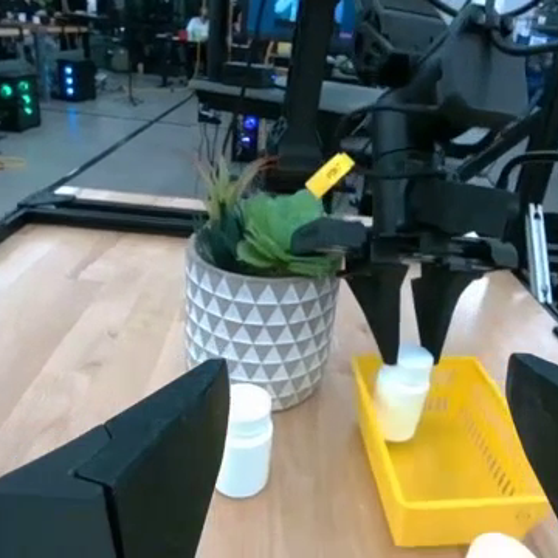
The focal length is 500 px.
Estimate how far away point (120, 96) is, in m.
5.217
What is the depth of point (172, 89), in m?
4.994
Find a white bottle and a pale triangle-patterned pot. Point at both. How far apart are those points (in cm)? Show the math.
White bottle: at (244, 473), depth ≈ 33.7 cm
Pale triangle-patterned pot: at (261, 320), depth ≈ 38.2 cm
Offset in the image plane ≈ 10.0 cm
Depth offset = 38.2 - 33.7 = 4.5 cm
Total distance = sqrt(offset in the image plane^2 + depth offset^2) = sqrt(10.0^2 + 4.5^2) = 11.0 cm
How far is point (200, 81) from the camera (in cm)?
133.8
